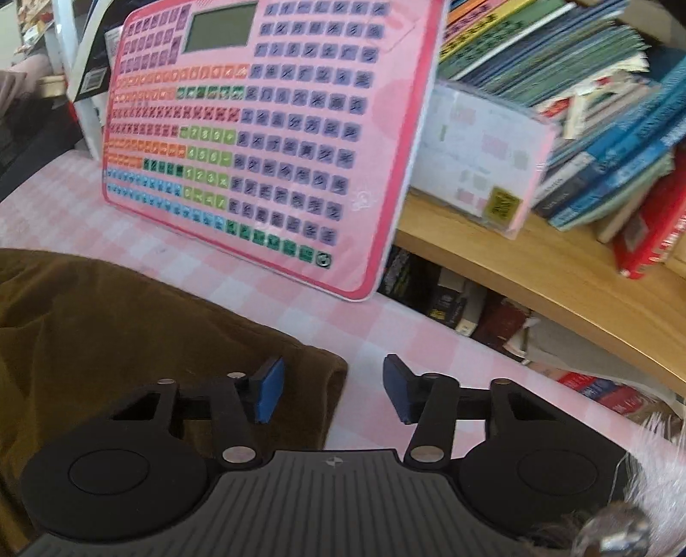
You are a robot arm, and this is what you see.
Depth to the point at (360, 193), please.
a: 17.2 cm
b: 47.8 cm
c: 34.0 cm
d: 24.2 cm
a: 17.2 cm
Depth estimate for the point at (502, 159), please.
a: 15.9 cm
b: 10.8 cm
a: 15.9 cm
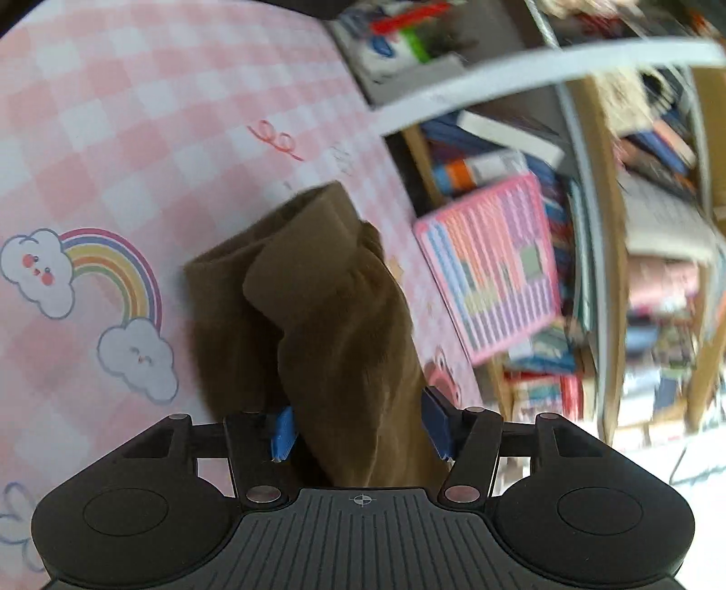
Depth to the point at (580, 113), please.
a: 22.9 cm
b: 70.3 cm
c: 40.1 cm
d: 13.0 cm
c: 40.1 cm
Depth estimate for the point at (580, 76), please.
a: 50.7 cm
b: 31.9 cm
b: 31.9 cm
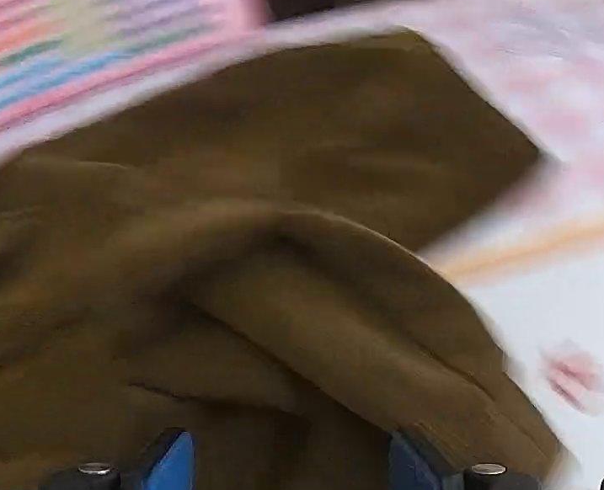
Depth to the point at (427, 0), please.
a: 105.4 cm
b: 51.0 cm
c: 24.7 cm
d: 217.6 cm
b: 51.0 cm
Depth estimate for the point at (489, 486), please.
a: 8.9 cm
b: 15.7 cm
a: 8.9 cm
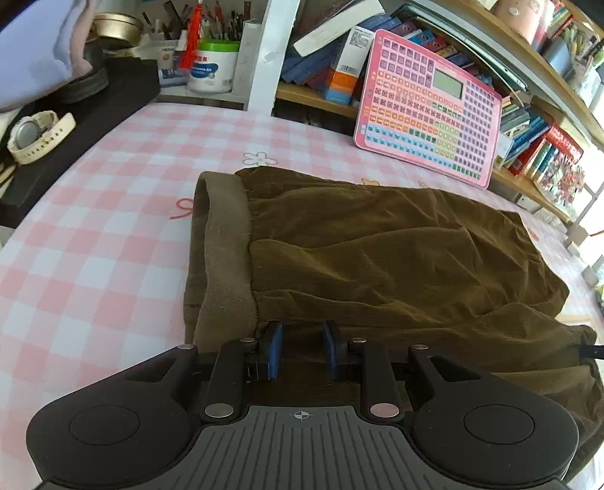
Depth to the point at (122, 469), please.
a: 3.5 cm
b: 1.7 cm
a: 3.5 cm
Depth estimate for the point at (204, 92), please.
a: 42.0 cm
b: 20.6 cm
c: 175.0 cm
d: 85.7 cm
a: 42.0 cm
